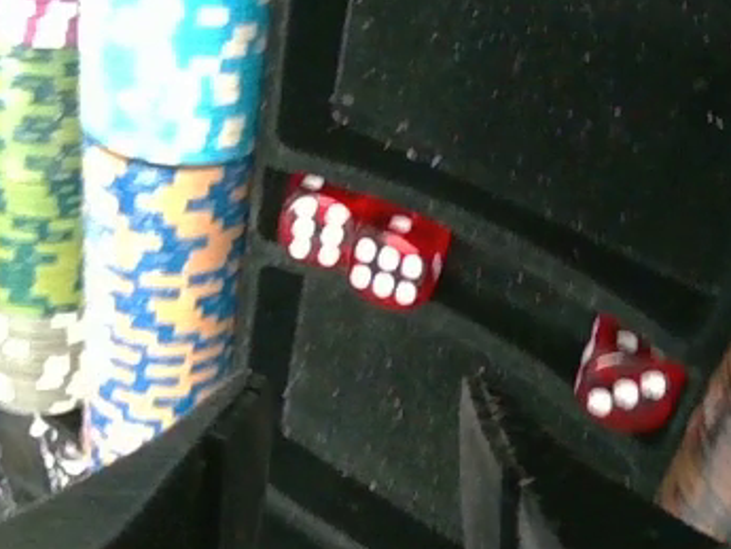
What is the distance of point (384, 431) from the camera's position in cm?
23.7

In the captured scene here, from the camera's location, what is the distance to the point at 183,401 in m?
0.229

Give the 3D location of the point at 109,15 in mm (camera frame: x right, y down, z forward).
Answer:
(-48, -49, 175)

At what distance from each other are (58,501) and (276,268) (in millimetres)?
127

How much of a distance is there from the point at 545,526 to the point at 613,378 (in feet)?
0.307

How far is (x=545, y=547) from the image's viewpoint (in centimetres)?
8.0

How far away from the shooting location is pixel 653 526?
0.082 meters

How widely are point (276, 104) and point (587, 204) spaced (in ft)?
0.217

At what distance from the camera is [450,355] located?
0.213 metres

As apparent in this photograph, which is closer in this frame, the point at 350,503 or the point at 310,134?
the point at 310,134

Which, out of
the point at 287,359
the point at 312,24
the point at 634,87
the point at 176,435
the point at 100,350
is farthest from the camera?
the point at 287,359

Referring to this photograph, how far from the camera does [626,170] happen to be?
17.2 centimetres

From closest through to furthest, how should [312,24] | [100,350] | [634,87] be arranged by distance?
1. [634,87]
2. [312,24]
3. [100,350]

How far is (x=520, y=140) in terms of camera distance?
0.599ft

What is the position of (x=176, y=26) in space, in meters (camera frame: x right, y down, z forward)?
(-0.035, -0.046, 0.172)

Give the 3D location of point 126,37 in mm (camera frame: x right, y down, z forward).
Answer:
(-45, -45, 176)

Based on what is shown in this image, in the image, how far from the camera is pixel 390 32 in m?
0.189

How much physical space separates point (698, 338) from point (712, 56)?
0.049 metres

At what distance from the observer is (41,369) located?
253 millimetres

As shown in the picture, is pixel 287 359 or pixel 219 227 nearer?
pixel 219 227

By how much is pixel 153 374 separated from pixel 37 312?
42 millimetres

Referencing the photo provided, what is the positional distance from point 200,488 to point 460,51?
10.6 cm

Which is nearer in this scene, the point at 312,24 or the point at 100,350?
the point at 312,24
